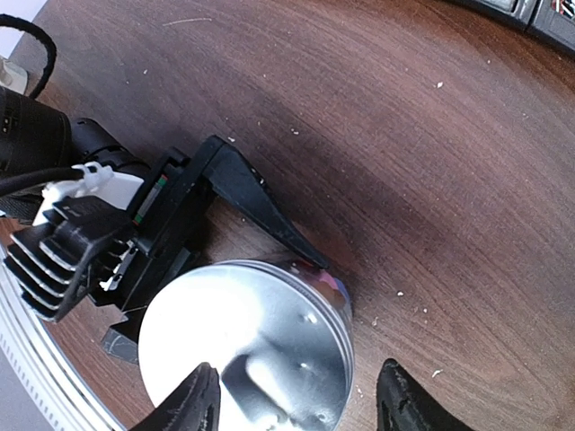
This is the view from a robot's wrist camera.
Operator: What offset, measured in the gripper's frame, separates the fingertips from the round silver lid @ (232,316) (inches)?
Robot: Should be 0.9 inches to the left, 0.6 inches up and 0.6 inches forward.
